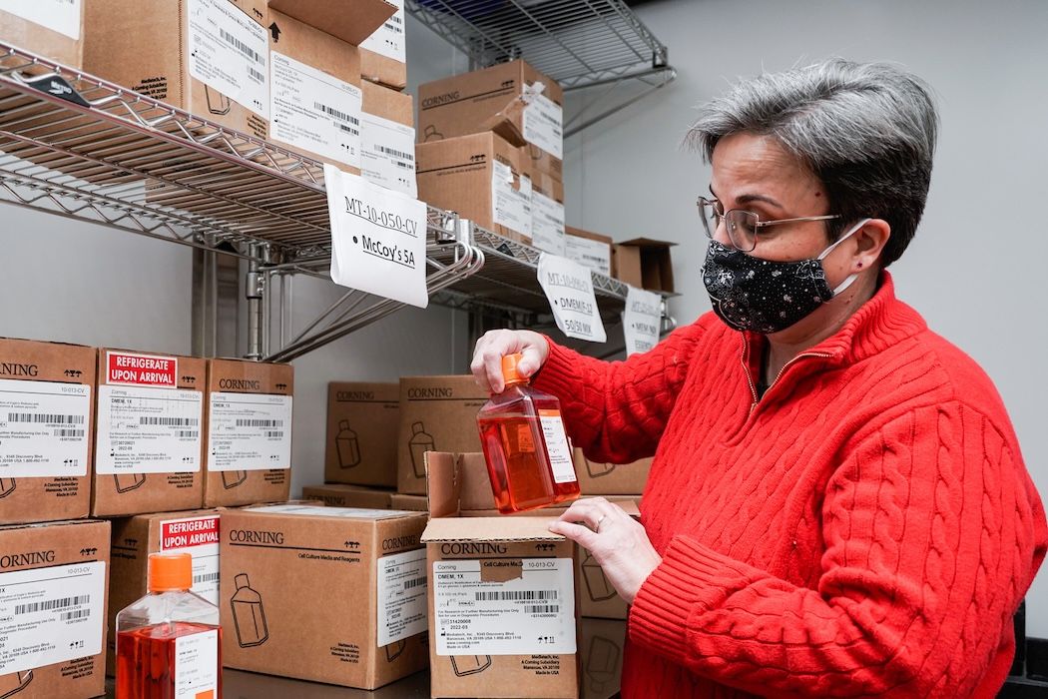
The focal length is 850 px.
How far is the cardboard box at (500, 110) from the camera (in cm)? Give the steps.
Endpoints: (418, 88), (563, 128)
Real span ≈ 33.7 cm
Span in the image = √((563 - 418)² + (128 - 88)²) = 150 px
Distance from the camera = focal length · real span / span in the image = 850 · 33.7 / 150 = 191.0 cm
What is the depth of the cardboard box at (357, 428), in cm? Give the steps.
Endpoints: (361, 381), (361, 486)
Real span ≈ 21.1 cm
Span in the image = 486 - 381 = 105 px
Distance from the camera = focal length · real span / span in the image = 850 · 21.1 / 105 = 170.8 cm
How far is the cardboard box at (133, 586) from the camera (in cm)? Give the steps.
Endpoints: (112, 521), (111, 674)
Real span ≈ 19.8 cm
Span in the image = √((112 - 111)² + (674 - 521)²) = 153 px
Distance from the camera = focal length · real span / span in the image = 850 · 19.8 / 153 = 110.0 cm
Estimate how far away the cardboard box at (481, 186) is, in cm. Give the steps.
Endpoints: (418, 186), (531, 186)
Real span ≈ 21.7 cm
Span in the image = 531 - 418 = 113 px
Distance from the camera = focal length · real span / span in the image = 850 · 21.7 / 113 = 163.2 cm
